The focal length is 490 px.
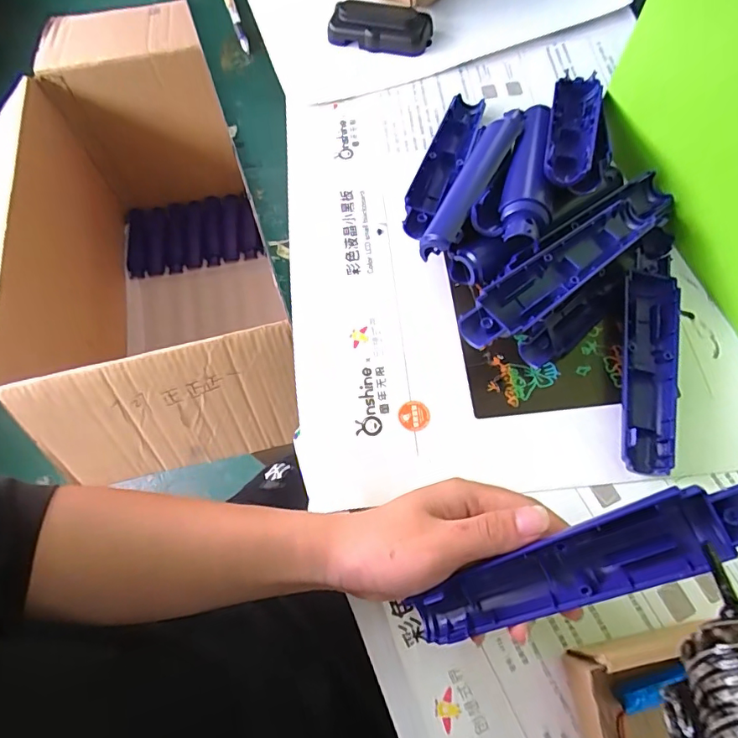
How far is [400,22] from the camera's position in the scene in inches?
19.87

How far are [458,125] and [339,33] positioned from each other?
18.3 cm

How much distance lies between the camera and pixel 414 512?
25.8 cm

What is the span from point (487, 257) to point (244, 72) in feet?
1.166

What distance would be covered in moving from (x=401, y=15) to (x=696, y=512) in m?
0.530

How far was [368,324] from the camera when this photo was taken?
1.242 ft

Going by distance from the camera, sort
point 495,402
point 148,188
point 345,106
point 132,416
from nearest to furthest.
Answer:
point 495,402 < point 345,106 < point 132,416 < point 148,188

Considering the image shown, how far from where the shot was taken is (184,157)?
0.943m

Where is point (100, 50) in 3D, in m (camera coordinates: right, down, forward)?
(-0.506, -0.599, 0.917)

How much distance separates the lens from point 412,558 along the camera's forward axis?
0.793 ft

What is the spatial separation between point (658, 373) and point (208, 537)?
1.043ft

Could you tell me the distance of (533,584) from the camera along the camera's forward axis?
0.244 m

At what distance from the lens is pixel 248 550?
27.3cm

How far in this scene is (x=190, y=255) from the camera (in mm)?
959

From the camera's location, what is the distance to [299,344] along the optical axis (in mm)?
376

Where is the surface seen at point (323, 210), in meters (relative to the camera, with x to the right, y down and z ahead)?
(-0.040, -0.139, 0.429)

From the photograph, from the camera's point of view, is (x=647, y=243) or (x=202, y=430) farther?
(x=202, y=430)

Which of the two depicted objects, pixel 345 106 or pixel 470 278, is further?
pixel 345 106

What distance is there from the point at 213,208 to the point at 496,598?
36.41 inches

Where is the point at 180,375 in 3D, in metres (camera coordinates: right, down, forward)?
(-0.211, 0.007, 0.545)

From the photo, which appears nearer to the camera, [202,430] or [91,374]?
[91,374]

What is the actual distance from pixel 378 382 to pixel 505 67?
1.249 feet

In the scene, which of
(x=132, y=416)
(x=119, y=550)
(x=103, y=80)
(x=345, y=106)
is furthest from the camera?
(x=103, y=80)
